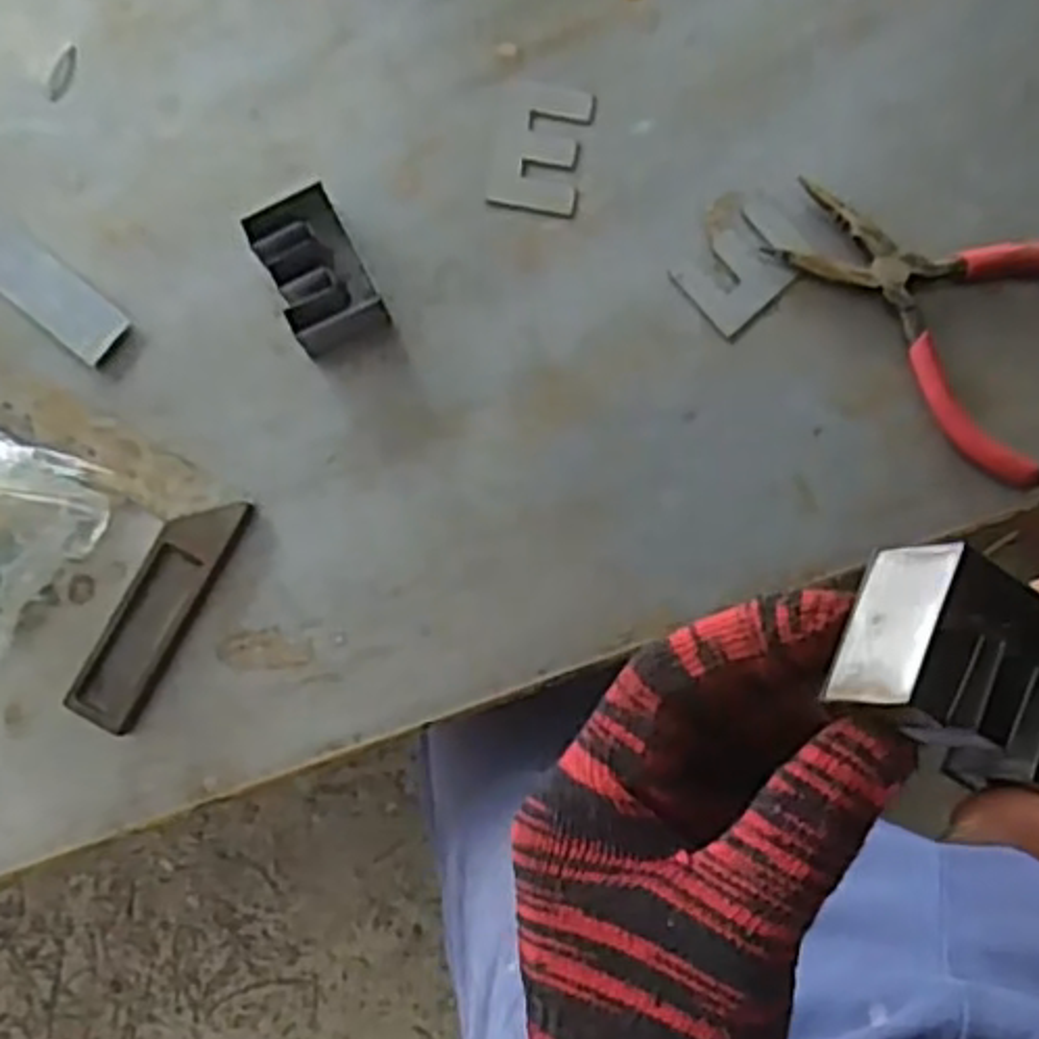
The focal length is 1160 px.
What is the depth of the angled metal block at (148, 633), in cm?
48.5
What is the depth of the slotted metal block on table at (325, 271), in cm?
47.6
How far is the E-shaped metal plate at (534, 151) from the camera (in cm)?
49.0
